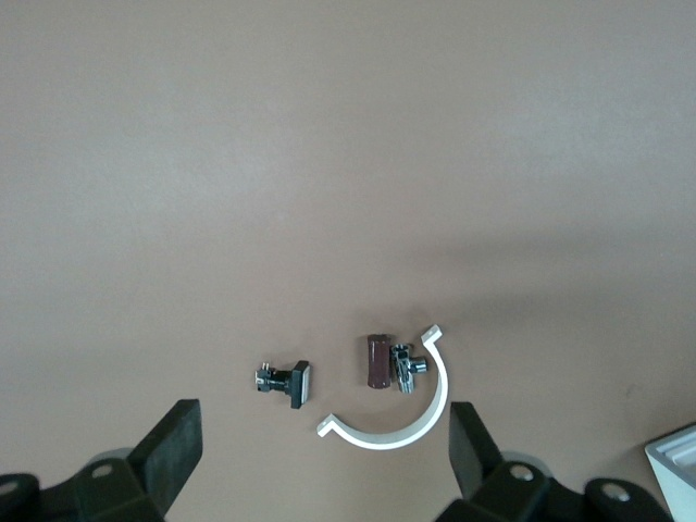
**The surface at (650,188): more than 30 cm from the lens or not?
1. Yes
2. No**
1.

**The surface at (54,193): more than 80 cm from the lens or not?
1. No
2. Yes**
1.

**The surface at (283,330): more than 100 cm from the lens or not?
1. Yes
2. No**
2.

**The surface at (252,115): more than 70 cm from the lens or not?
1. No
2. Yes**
1.

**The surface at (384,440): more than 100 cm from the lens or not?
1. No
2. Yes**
1.

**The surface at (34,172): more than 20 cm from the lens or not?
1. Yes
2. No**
1.

